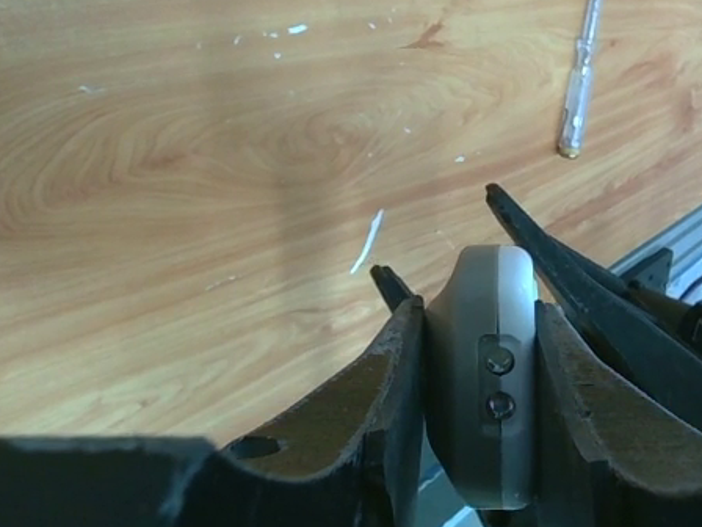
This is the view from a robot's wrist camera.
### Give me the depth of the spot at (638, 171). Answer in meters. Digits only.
0.517

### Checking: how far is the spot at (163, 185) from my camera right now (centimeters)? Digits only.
25.0

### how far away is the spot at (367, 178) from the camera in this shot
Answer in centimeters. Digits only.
31.5

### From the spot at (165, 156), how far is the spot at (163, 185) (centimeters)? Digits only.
1.1

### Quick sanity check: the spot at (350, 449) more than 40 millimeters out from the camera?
Yes

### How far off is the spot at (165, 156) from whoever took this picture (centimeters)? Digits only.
24.7

